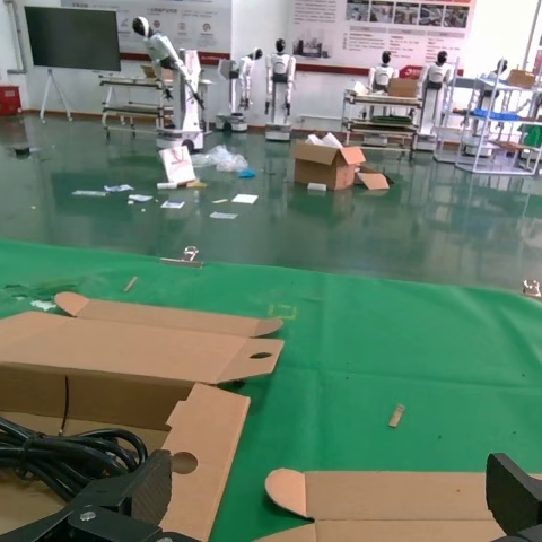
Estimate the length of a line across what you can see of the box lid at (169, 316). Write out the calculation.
Actual size ≈ 30.0 cm
Edges: (55, 302), (276, 330)
Size in pixels = √((276 − 55)² + (330 − 302)²) = 223 px
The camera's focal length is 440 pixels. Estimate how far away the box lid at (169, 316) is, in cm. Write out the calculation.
Distance = focal length × actual size ÷ size in pixels = 440 × 30.0 ÷ 223 = 59.2 cm
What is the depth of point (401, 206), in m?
3.800
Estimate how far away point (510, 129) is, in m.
5.137
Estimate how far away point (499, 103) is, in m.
4.978
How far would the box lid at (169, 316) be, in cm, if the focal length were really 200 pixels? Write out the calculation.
Distance = focal length × actual size ÷ size in pixels = 200 × 30.0 ÷ 223 = 26.9 cm
